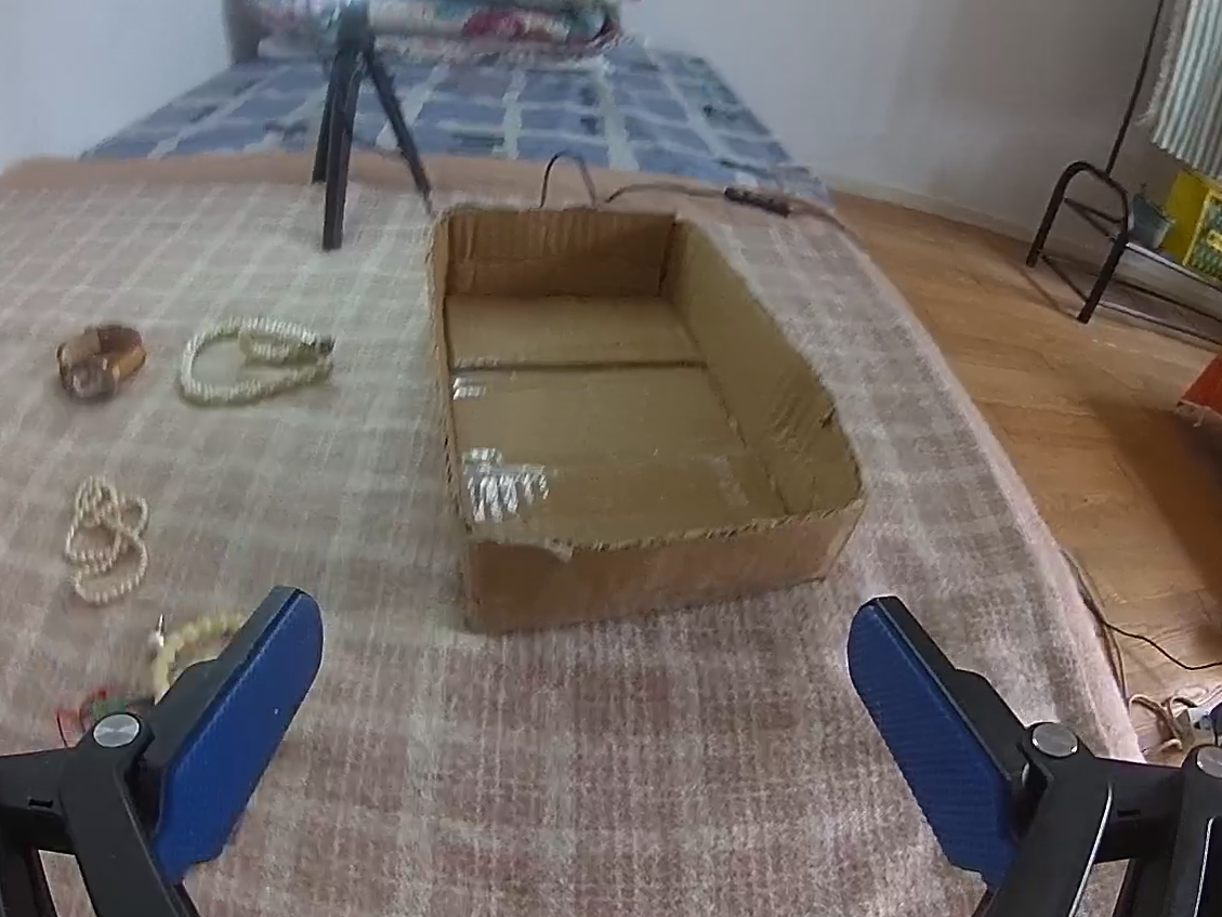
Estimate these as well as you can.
Would the box near x=644, y=448 go between two walls 3 inches apart?
Answer: no
please estimate depth for the box near x=644, y=448
Roughly is fine.
Answer: Close to 14 inches.
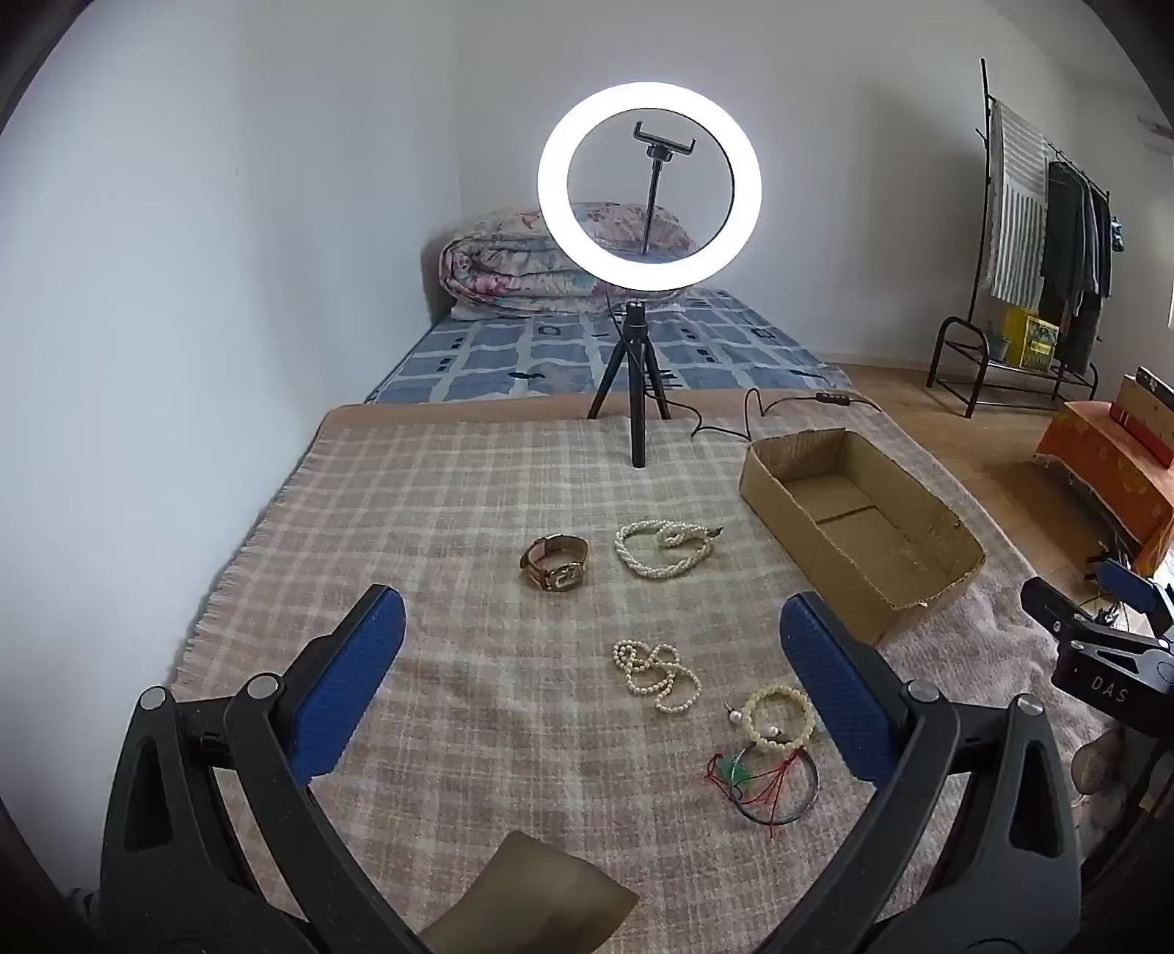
Would the brown leather watch go between two walls 1 inch apart?
Answer: no
please estimate depth for the brown leather watch
Roughly is fine.
Answer: Close to 15 inches.
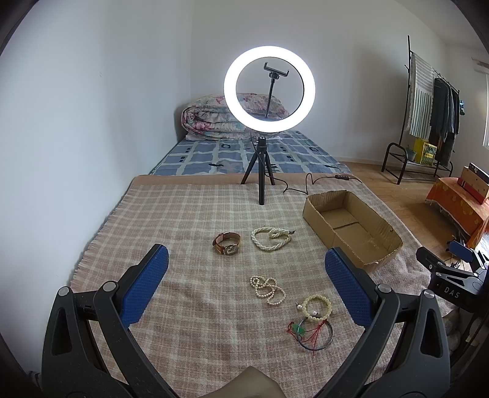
please estimate depth for the brown leather watch
Roughly is fine.
Answer: Close to 16 inches.
